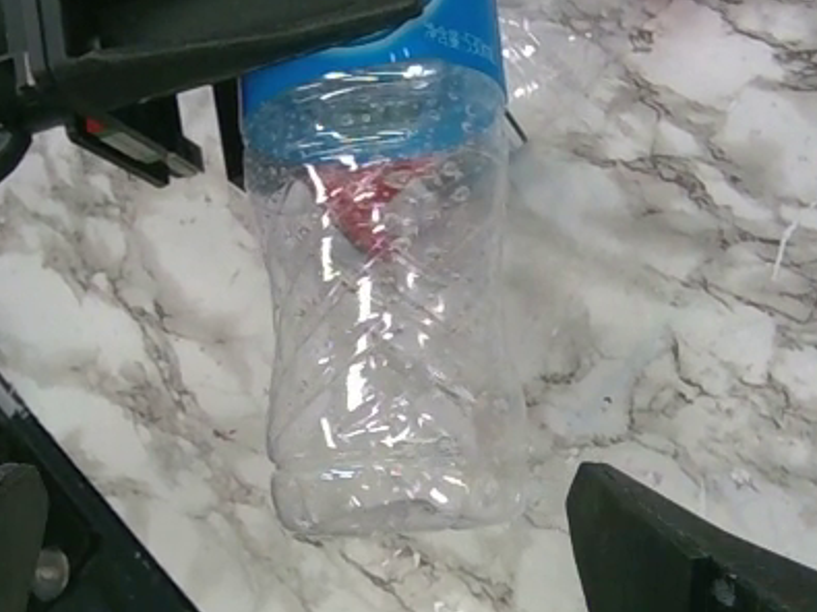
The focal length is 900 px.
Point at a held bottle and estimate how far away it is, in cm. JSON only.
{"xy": [389, 302], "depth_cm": 20.4}
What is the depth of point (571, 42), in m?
0.432
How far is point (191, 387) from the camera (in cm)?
49.5
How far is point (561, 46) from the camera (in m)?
0.434
